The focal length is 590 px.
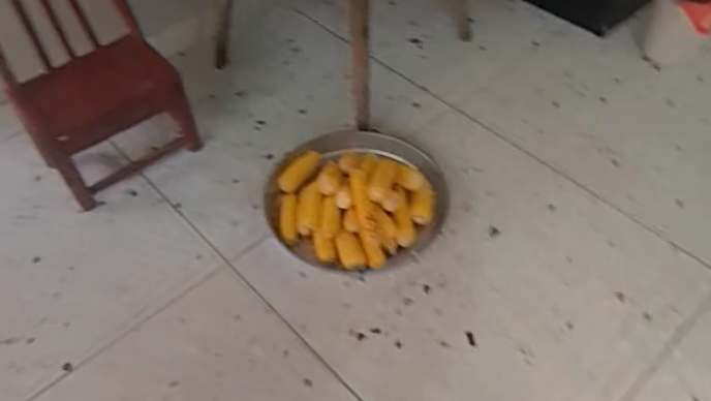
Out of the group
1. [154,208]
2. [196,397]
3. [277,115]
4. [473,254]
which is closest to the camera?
[196,397]

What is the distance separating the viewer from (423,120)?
187.6 cm

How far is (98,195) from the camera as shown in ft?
5.665

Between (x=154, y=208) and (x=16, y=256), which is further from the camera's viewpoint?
(x=154, y=208)

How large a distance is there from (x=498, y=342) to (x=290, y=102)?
3.552 feet

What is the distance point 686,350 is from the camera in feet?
4.440

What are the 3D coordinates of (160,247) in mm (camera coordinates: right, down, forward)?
(-538, 130, 1626)

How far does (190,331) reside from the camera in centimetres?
142.9

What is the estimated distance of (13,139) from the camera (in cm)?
191.8

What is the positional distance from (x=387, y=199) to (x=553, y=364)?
1.851ft

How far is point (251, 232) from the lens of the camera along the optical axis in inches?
64.97

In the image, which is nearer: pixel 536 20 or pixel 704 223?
pixel 704 223

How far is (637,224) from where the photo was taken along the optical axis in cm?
158.6

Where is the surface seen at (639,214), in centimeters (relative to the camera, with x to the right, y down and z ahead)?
(76.9, 3.8, 159.5)

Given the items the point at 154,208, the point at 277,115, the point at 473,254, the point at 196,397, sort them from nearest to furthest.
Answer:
1. the point at 196,397
2. the point at 473,254
3. the point at 154,208
4. the point at 277,115

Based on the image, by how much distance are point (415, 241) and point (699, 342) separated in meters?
0.702

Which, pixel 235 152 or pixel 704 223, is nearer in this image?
pixel 704 223

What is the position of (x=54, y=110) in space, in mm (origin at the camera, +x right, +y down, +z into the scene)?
(-805, -242, 1574)

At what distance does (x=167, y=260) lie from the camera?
1593 millimetres

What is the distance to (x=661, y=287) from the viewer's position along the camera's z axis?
144.6 cm

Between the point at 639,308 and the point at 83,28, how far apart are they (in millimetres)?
1674

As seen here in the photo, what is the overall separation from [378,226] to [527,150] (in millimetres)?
578

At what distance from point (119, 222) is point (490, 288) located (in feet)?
3.460
